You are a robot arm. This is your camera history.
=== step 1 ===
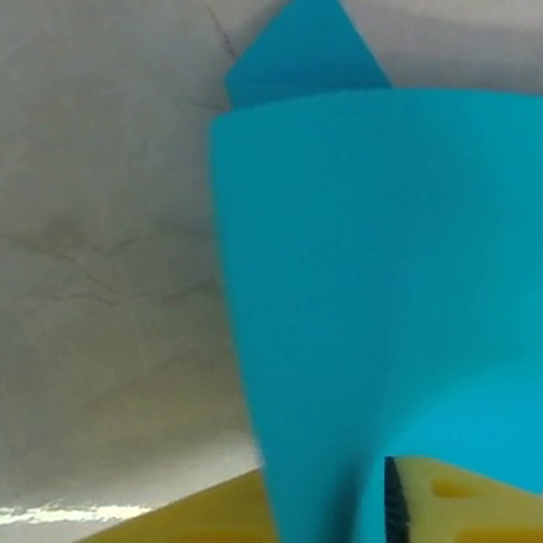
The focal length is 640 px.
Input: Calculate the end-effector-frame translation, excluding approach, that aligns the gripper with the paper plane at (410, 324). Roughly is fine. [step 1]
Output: 8 mm right, 18 mm up.
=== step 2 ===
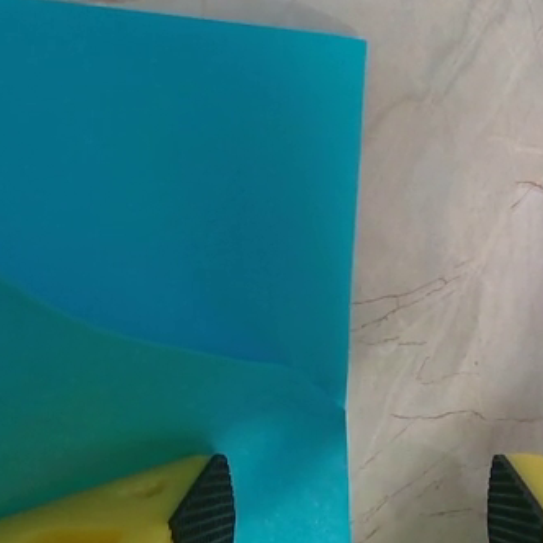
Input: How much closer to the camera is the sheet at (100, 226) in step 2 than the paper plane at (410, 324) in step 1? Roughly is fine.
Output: 28 mm.
